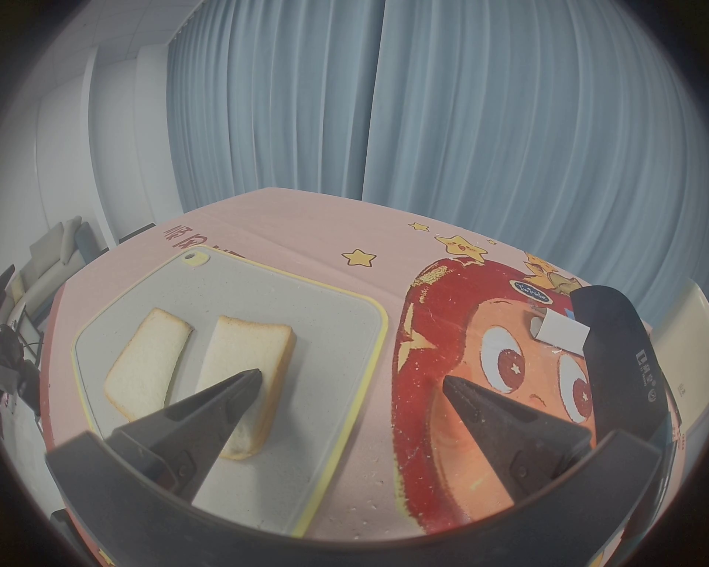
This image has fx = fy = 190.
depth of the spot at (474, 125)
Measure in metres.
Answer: 0.517 m
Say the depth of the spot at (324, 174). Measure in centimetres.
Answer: 93.0 cm
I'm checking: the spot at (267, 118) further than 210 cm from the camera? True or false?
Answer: false
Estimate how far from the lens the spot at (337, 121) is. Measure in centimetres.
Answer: 73.8 cm
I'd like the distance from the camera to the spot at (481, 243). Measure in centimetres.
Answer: 28.5 cm
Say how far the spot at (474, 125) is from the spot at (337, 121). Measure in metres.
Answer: 0.601 m
